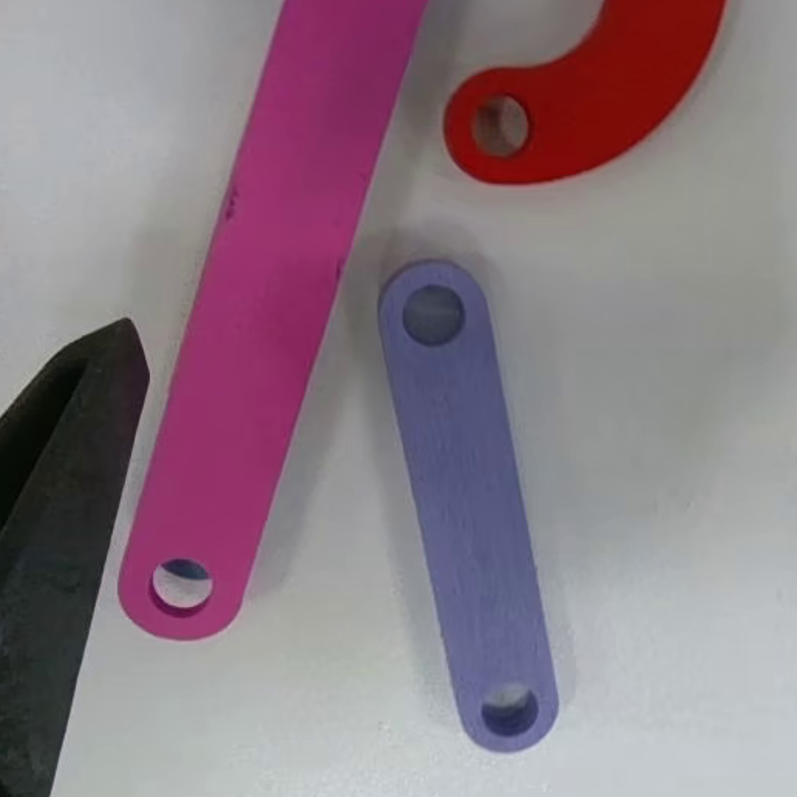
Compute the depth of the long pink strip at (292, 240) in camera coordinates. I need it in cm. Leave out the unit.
15.3

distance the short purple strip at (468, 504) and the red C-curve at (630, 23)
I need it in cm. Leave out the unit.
8.1

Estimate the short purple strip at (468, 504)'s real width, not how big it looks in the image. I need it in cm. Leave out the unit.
1.8

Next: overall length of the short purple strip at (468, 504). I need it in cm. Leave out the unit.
8.7

